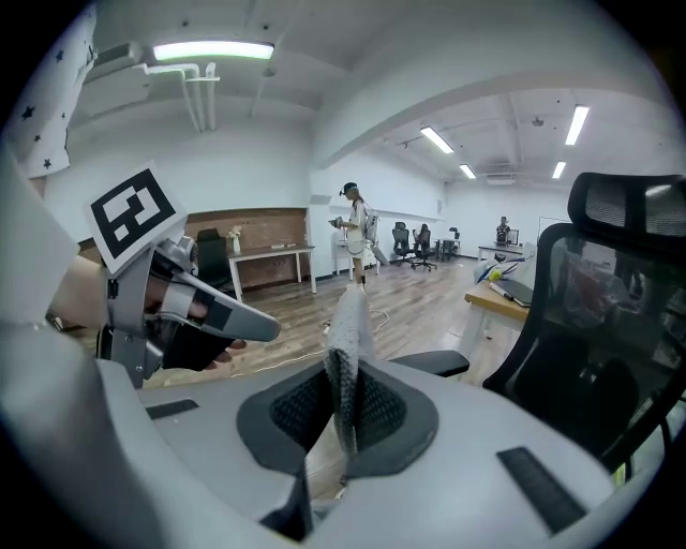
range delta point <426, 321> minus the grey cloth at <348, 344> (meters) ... 1.6
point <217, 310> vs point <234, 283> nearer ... point <217, 310>
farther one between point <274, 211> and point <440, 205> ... point <440, 205>
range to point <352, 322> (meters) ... 0.1
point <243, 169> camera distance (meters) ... 2.0
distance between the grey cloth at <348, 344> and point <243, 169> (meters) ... 3.1
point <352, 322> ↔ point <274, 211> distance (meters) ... 3.0
